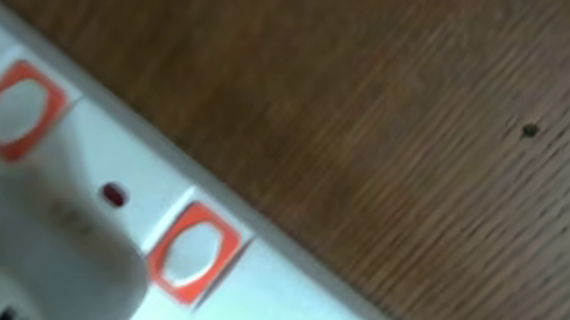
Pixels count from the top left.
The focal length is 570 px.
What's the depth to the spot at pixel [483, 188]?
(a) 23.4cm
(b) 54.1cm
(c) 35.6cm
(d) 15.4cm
(d)
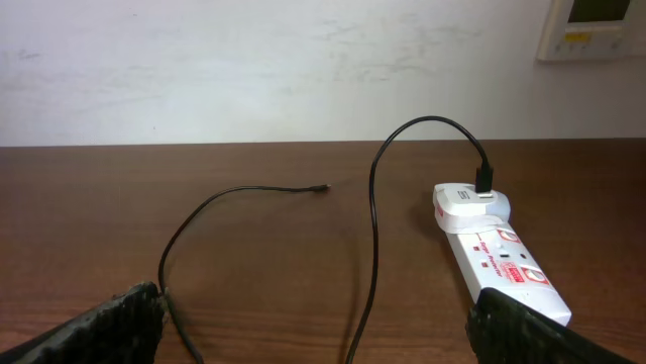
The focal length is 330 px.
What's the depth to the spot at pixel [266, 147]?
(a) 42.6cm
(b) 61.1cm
(b)
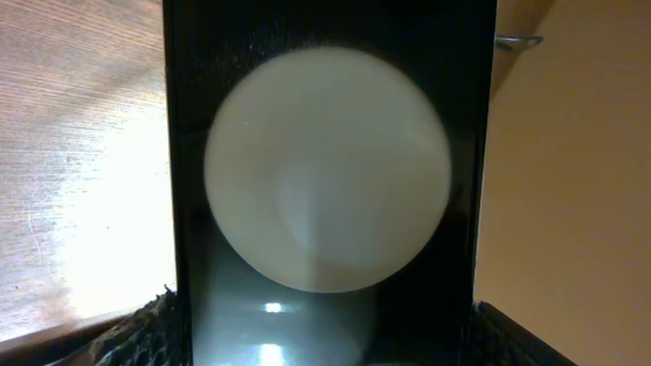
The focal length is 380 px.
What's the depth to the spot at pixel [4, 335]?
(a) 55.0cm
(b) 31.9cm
(b)
